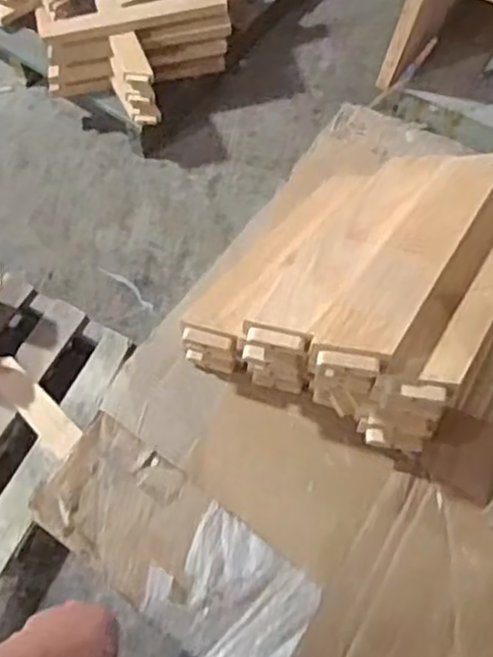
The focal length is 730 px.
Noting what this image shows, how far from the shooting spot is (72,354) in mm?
1567

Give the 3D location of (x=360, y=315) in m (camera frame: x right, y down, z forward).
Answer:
(0.103, -0.014, 0.688)

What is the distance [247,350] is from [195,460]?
0.460 feet

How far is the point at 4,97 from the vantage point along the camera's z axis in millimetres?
1793

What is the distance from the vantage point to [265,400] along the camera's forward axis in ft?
2.695

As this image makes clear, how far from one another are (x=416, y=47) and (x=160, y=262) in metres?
0.869

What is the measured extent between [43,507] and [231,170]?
1140 mm

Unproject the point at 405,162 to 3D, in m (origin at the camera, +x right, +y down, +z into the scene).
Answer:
(0.170, -0.180, 0.790)

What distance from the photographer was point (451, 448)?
0.799 metres

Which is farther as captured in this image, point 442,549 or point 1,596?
point 1,596

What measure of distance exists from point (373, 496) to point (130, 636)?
2.462ft

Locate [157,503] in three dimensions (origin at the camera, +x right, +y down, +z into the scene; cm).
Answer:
(-9.3, 17.7, 77.6)

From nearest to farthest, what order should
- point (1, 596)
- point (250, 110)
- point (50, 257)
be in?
point (1, 596), point (50, 257), point (250, 110)

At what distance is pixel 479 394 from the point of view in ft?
2.716

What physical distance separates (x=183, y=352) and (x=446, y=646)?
1.206 feet

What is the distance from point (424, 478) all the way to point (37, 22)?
1.463 m

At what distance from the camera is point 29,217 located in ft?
5.525

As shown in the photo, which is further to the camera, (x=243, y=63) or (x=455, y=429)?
(x=243, y=63)

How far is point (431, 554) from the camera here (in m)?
0.761

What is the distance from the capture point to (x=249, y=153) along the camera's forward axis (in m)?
1.754

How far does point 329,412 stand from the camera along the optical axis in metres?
0.814

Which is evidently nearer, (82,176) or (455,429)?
(455,429)

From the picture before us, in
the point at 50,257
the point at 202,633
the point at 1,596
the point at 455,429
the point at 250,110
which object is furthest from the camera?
the point at 250,110
